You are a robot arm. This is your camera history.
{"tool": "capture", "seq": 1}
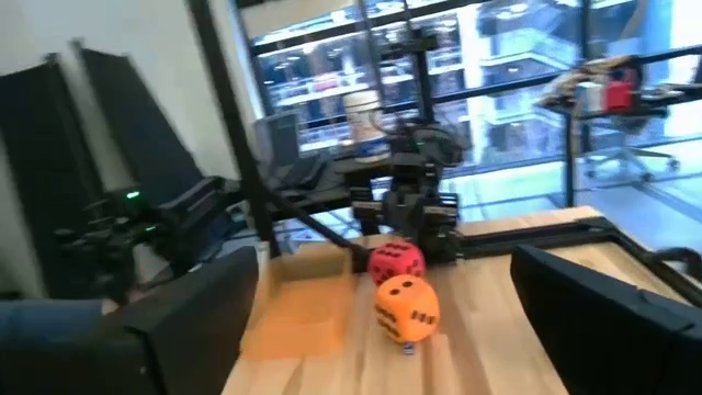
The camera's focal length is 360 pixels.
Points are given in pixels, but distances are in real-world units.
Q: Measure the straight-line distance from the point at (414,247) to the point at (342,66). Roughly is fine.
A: 3.1 m
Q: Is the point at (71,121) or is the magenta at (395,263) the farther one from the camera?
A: The point at (71,121)
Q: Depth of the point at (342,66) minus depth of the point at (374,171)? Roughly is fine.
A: 2.4 m
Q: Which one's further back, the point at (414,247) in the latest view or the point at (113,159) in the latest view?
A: The point at (113,159) in the latest view
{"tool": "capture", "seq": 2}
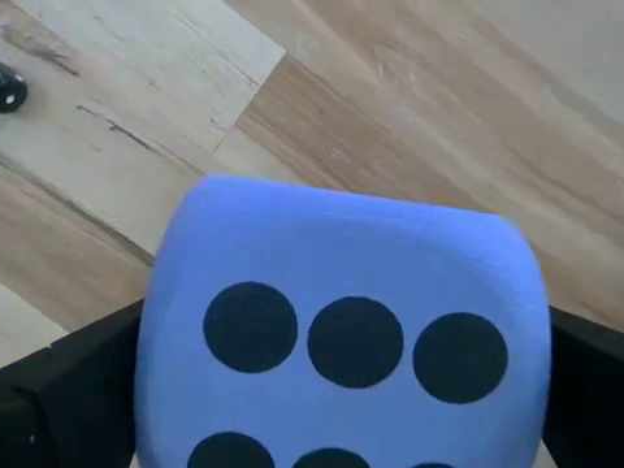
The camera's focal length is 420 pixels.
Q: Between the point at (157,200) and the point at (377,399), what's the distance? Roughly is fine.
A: 0.1 m
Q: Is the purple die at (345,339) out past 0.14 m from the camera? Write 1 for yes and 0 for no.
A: 0
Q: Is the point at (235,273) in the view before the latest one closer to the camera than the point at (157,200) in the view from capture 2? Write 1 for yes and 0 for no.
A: 1
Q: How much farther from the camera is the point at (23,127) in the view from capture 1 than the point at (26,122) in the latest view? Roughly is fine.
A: 2.2 m
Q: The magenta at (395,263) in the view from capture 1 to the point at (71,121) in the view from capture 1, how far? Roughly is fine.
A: 2.7 m
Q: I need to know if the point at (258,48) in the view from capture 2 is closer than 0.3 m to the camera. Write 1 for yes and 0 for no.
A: 1
